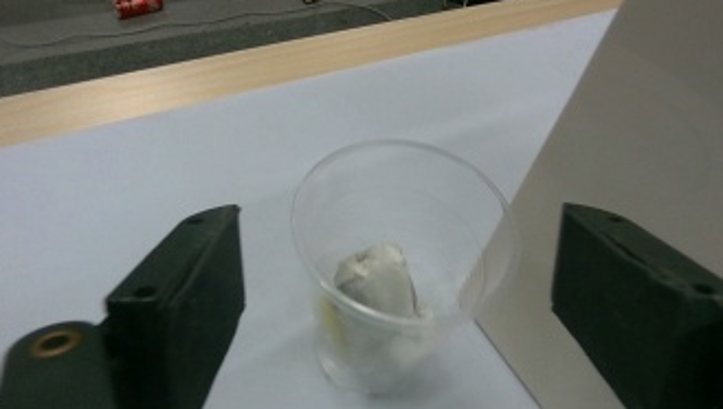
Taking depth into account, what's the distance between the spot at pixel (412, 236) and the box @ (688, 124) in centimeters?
9.9 centimetres
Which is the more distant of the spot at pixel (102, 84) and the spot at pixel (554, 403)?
the spot at pixel (102, 84)
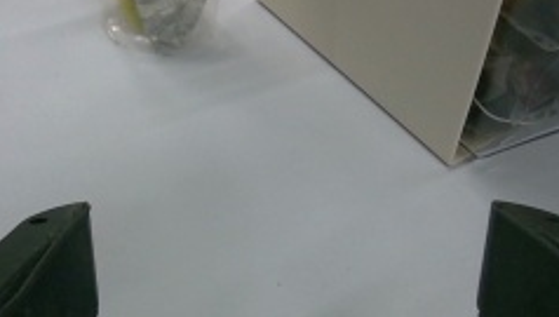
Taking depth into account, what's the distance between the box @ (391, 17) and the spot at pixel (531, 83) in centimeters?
5.5 centimetres
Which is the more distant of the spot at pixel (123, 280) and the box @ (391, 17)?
the box @ (391, 17)
